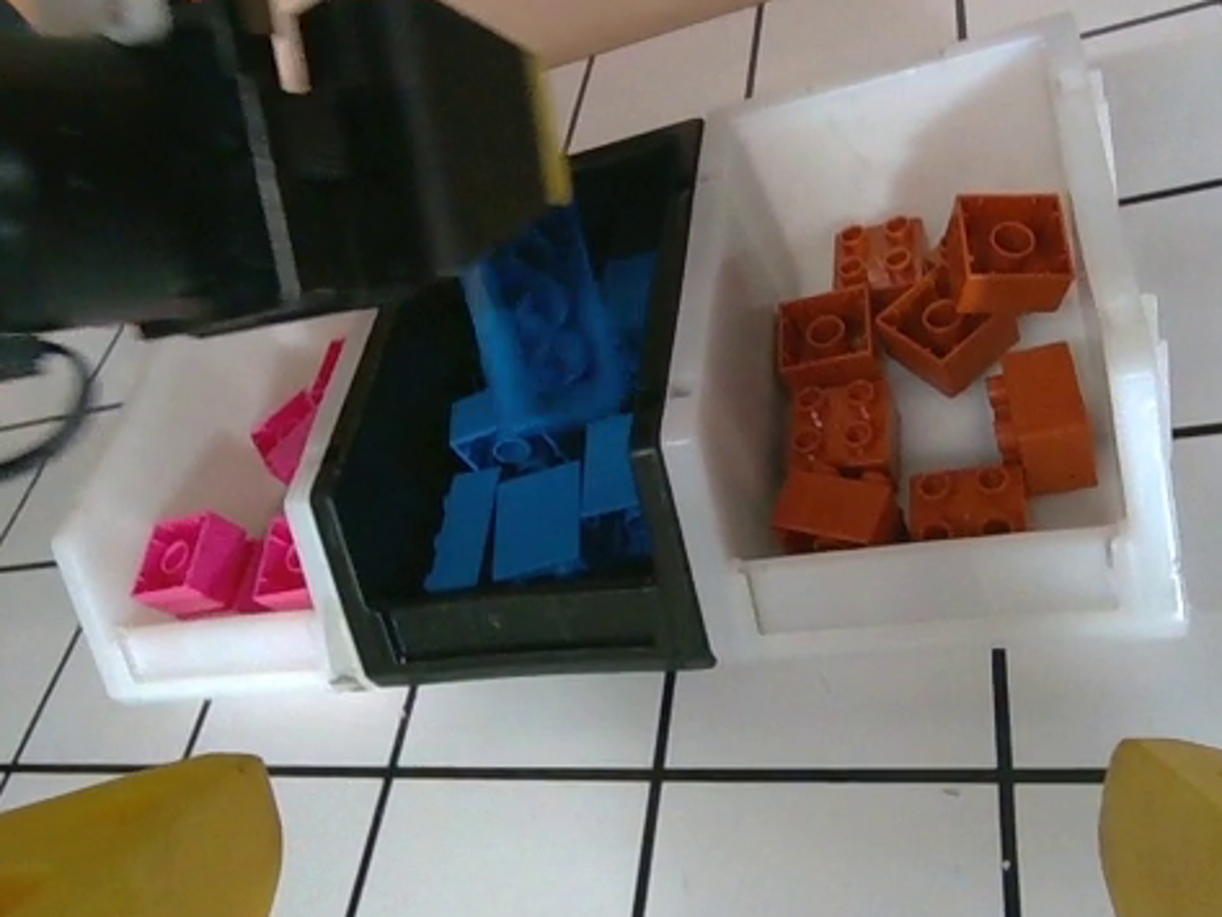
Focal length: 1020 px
> Sorting the blue lego at (538, 507) and the pink brick at (192, 564) by pixel x in descending order, which comes first, the pink brick at (192, 564) or the blue lego at (538, 507)?
1) the pink brick
2) the blue lego
2
> If the pink brick at (192, 564) and the blue lego at (538, 507) were packed in a box in reverse order from how the photo shows them, which side would the blue lego at (538, 507) be on, left or right?
1) left
2) right
1
